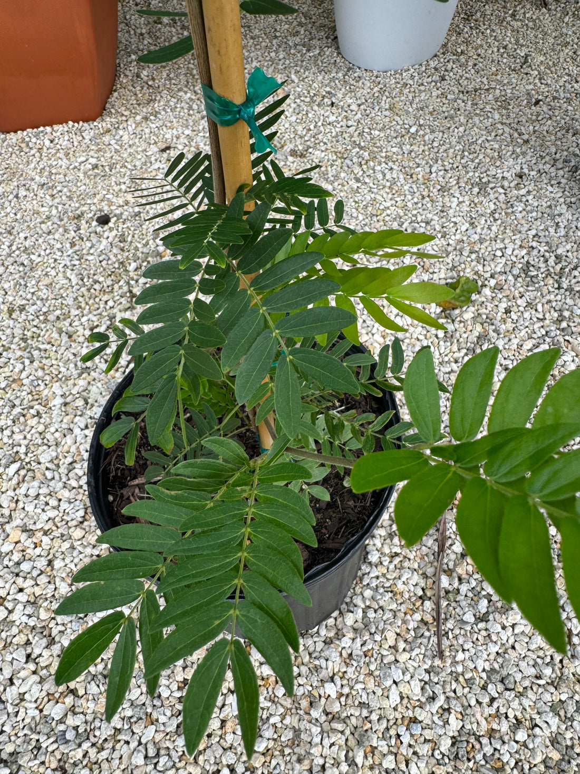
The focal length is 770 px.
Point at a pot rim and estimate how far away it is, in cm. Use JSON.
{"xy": [103, 502], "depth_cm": 71.4}
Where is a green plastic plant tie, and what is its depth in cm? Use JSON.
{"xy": [244, 109], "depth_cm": 47.3}
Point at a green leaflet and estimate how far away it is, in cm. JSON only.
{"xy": [530, 569], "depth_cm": 33.8}
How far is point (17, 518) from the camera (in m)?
0.87
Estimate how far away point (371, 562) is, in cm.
84.0
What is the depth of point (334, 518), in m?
0.77
